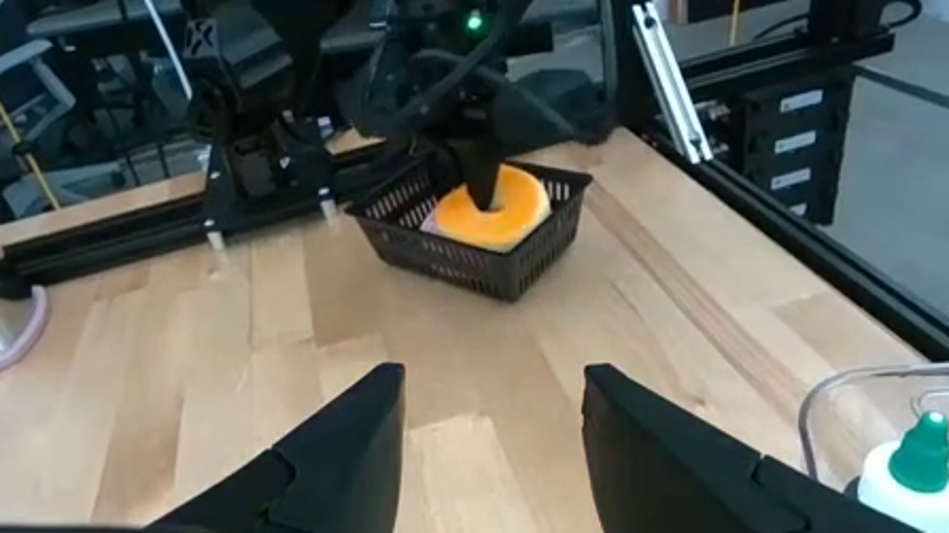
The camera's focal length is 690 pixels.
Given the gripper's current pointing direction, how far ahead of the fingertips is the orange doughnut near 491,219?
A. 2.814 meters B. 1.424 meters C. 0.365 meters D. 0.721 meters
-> C.
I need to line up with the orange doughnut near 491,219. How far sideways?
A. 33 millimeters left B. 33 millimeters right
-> B.
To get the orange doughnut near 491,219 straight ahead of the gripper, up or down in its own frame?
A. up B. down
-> B.
